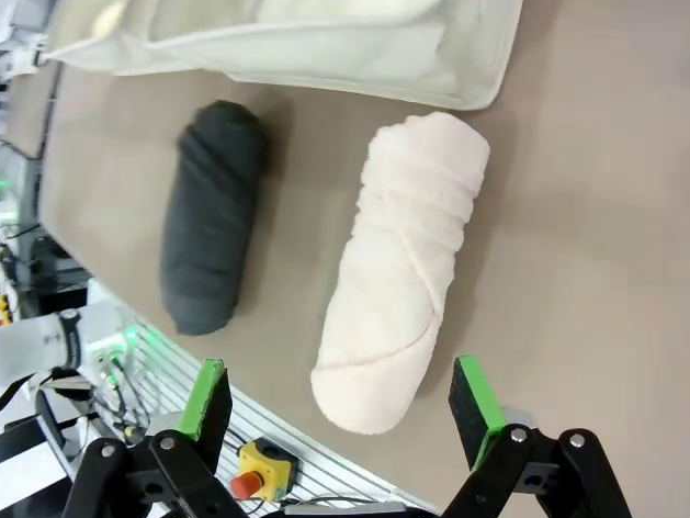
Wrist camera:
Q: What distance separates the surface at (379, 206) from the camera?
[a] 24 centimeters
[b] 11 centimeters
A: [a] 24 centimeters
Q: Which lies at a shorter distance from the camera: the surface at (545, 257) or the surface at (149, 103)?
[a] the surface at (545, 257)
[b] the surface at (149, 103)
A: [a] the surface at (545, 257)
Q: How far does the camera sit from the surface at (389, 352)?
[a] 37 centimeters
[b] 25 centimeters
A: [b] 25 centimeters
